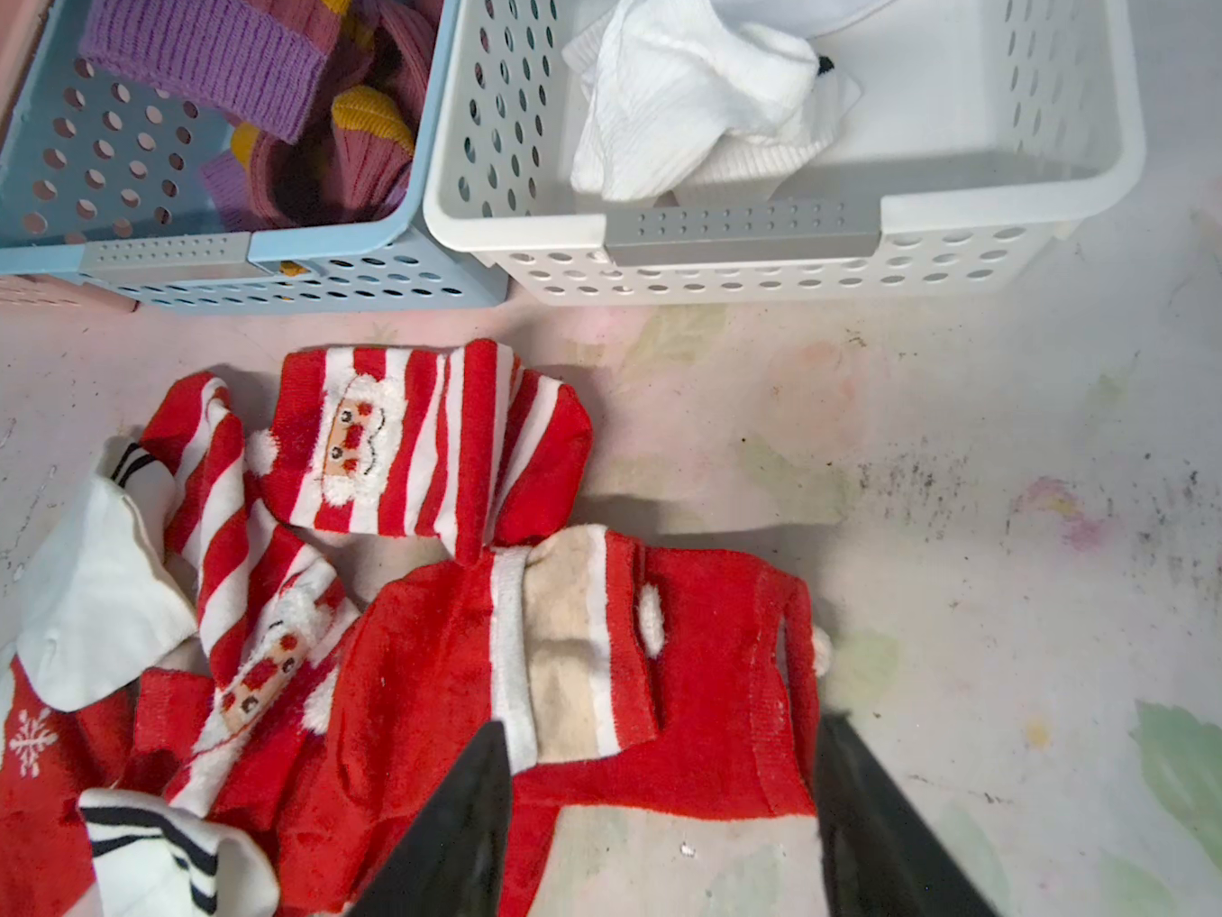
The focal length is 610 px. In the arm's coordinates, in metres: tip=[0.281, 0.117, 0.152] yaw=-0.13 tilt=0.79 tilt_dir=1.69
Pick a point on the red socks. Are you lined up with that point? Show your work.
Red socks: at (708, 630)
Where the gripper would land if it went straight down: (736, 659)
Offset right in the image ~ -0.010 m
Offset up in the image ~ 0.009 m
Image right, in the arm's axes = (cos(yaw), sin(yaw)) = (cos(-0.13), sin(-0.13)) = (0.992, -0.130)
Image up, in the arm's axes = (-sin(yaw), cos(yaw)) = (0.130, 0.992)
Move = offset right * image right + offset up * image up = -0.010 * (0.992, -0.130) + 0.009 * (0.130, 0.992) = (-0.009, 0.010) m
New position = tip + move = (0.281, 0.117) + (-0.009, 0.010) = (0.272, 0.127) m
Length of the move = sqrt((-0.009)**2 + 0.010**2) = 0.013 m
Lined up (within 0.02 m)? 0.013 < 0.02, so yes
